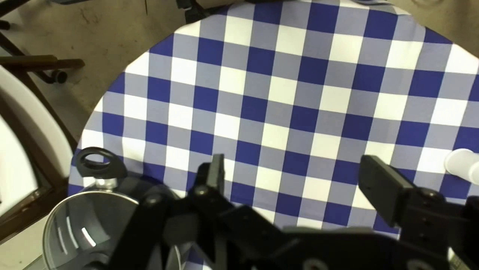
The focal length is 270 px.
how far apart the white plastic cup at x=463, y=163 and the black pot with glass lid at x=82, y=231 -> Estimated: 620mm.
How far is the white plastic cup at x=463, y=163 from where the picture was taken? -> Depth: 413mm.
